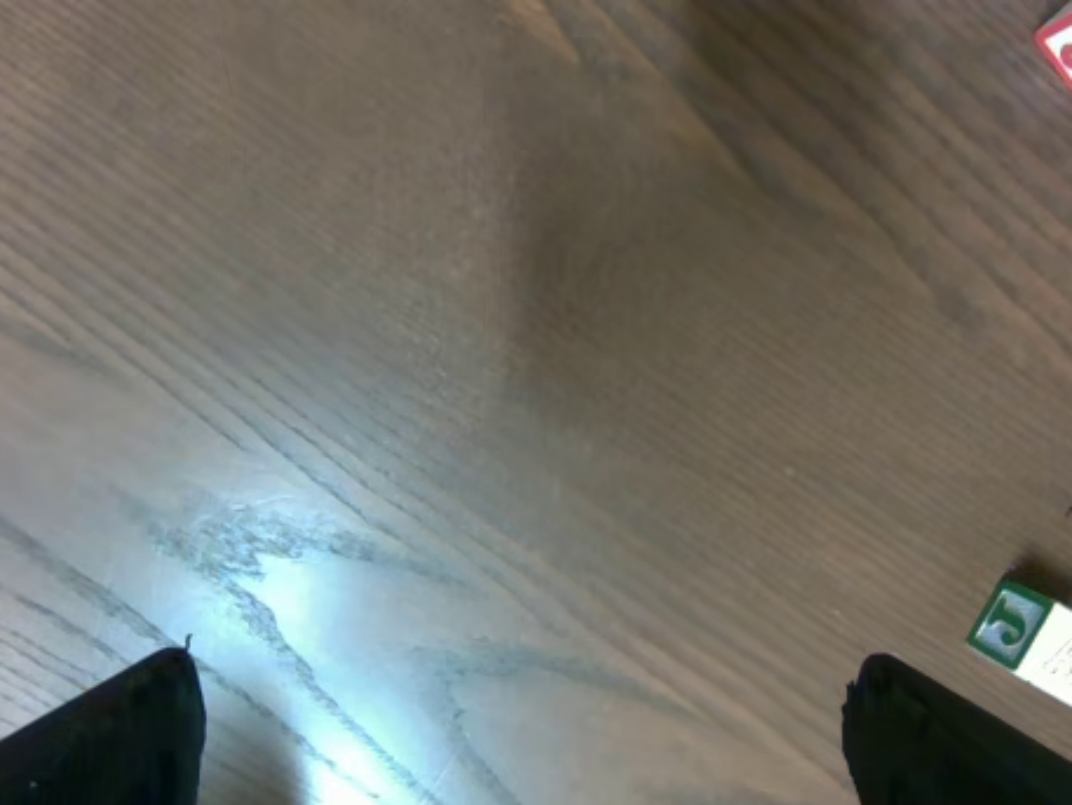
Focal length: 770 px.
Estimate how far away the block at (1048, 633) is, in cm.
27.5
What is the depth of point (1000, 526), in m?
0.296
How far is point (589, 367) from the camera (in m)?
0.279
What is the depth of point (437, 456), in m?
0.276
